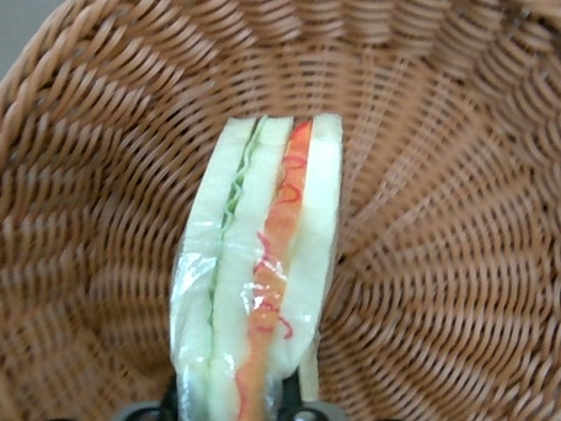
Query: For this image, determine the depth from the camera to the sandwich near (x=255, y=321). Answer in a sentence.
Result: The depth of the sandwich near (x=255, y=321) is 13.7 centimeters.
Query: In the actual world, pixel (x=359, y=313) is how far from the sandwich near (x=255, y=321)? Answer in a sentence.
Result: The direct distance between pixel (x=359, y=313) and the sandwich near (x=255, y=321) works out to 10.4 centimeters.
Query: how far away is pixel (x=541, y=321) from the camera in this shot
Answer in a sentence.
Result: Pixel (x=541, y=321) is at a depth of 22.1 centimeters.
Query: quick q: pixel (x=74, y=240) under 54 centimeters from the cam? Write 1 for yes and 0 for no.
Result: 1
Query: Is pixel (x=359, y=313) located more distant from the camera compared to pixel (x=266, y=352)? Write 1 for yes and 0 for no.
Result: 1
